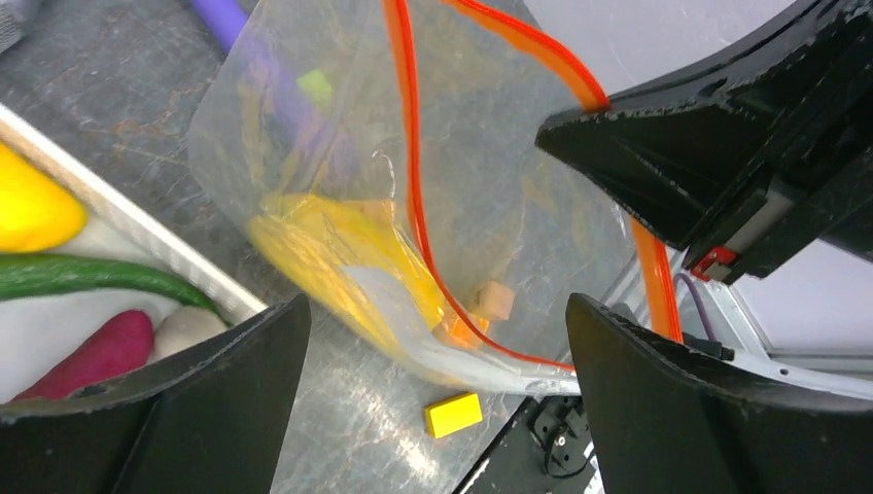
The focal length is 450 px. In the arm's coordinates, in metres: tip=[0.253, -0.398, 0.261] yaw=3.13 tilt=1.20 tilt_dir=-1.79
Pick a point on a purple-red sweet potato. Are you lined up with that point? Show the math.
Purple-red sweet potato: at (98, 355)
Where the gripper would land if lowered straight down: (300, 342)
Error right in the image ≈ -0.126 m
Error up in the image ≈ -0.012 m
Image right, in the arm's axes = (cos(yaw), sin(yaw)) = (cos(3.13), sin(3.13)) = (-1.000, 0.012)
Image up, in the arm's axes = (-sin(yaw), cos(yaw)) = (-0.012, -1.000)
Move = error right × image right + error up × image up = -0.126 × (-1.000, 0.012) + (-0.012) × (-0.012, -1.000) = (0.126, 0.010) m
New position = tip + move = (0.253, -0.398) + (0.126, 0.010) = (0.379, -0.388) m
Length of the move = √(0.126² + 0.010²) = 0.126 m
Lined up (within 0.02 m)? 0.126 ≥ 0.02, so no
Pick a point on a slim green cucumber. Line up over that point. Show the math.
Slim green cucumber: at (93, 276)
Where the gripper would land if lowered straight down: (300, 342)
Error right in the image ≈ -0.138 m
Error up in the image ≈ 0.037 m
Image right, in the arm's axes = (cos(yaw), sin(yaw)) = (cos(3.13), sin(3.13)) = (-1.000, 0.012)
Image up, in the arm's axes = (-sin(yaw), cos(yaw)) = (-0.012, -1.000)
Move = error right × image right + error up × image up = -0.138 × (-1.000, 0.012) + 0.037 × (-0.012, -1.000) = (0.138, -0.039) m
New position = tip + move = (0.253, -0.398) + (0.138, -0.039) = (0.391, -0.437) m
Length of the move = √(0.138² + (-0.039)²) = 0.143 m
Lined up already (within 0.02 m)? 0.143 ≥ 0.02, so no
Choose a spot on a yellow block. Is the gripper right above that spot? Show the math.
Yellow block: at (453, 414)
Where the gripper would land if lowered straight down: (300, 342)
Error right in the image ≈ 0.137 m
Error up in the image ≈ -0.060 m
Image right, in the arm's axes = (cos(yaw), sin(yaw)) = (cos(3.13), sin(3.13)) = (-1.000, 0.012)
Image up, in the arm's axes = (-sin(yaw), cos(yaw)) = (-0.012, -1.000)
Move = error right × image right + error up × image up = 0.137 × (-1.000, 0.012) + (-0.060) × (-0.012, -1.000) = (-0.136, 0.062) m
New position = tip + move = (0.253, -0.398) + (-0.136, 0.062) = (0.117, -0.336) m
Length of the move = √((-0.136)² + 0.062²) = 0.149 m
Lined up (within 0.02 m)? 0.149 ≥ 0.02, so no
